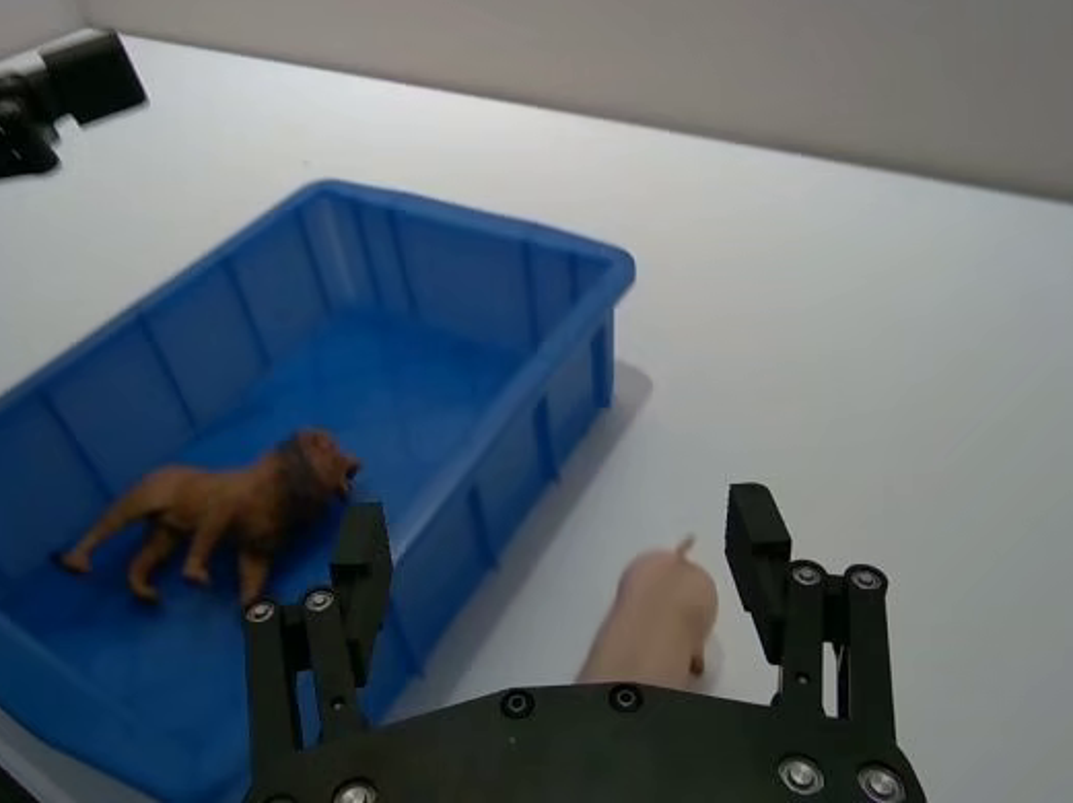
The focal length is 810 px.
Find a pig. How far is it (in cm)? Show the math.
Location: (658, 622)
Endpoints: (615, 600), (705, 640)
Apparent size = sqrt((705 - 615)**2 + (640 - 600)**2) = 98 px
True size ~ 2.9 cm
Distance from the camera = focal length * true size / apparent size = 810 * 2.9 / 98 = 24.0 cm
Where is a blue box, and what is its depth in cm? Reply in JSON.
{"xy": [429, 330], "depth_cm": 40.8}
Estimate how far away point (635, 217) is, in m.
0.481
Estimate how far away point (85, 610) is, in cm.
29.8
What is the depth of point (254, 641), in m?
0.141
